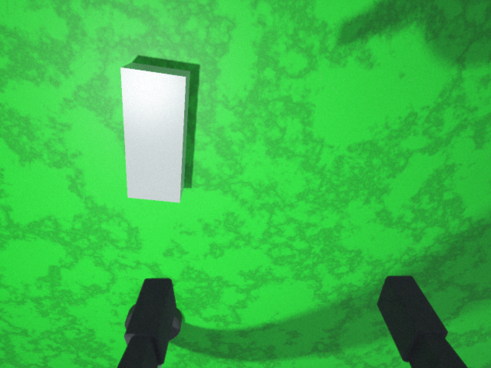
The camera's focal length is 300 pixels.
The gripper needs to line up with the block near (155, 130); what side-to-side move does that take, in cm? 10.1cm left.
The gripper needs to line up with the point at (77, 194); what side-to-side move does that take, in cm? 22.2cm left.
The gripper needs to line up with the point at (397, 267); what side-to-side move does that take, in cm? 23.1cm right.
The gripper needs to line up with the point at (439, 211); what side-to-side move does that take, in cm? 26.5cm right.
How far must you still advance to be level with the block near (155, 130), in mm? 227mm.
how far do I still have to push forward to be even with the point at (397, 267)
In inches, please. 10.6in.
